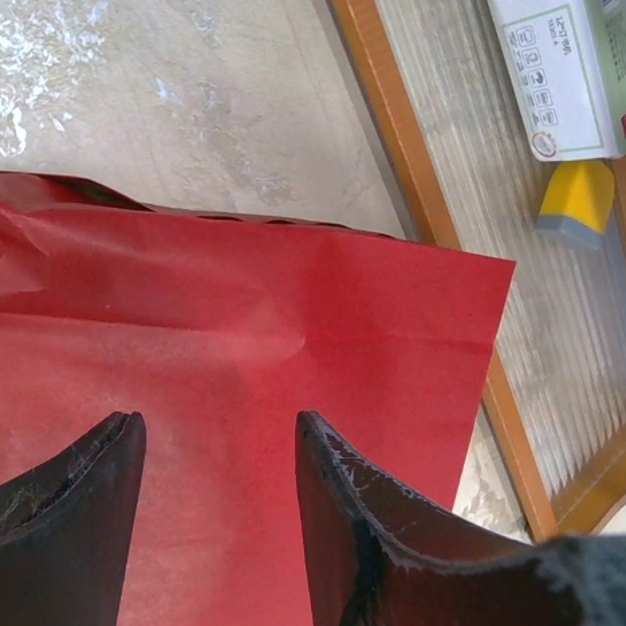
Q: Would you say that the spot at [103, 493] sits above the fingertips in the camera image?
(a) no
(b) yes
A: a
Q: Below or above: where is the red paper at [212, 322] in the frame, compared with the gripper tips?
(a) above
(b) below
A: a
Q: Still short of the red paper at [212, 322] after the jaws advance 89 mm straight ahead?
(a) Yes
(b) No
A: b
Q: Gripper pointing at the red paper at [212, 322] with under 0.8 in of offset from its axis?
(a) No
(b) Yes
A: a
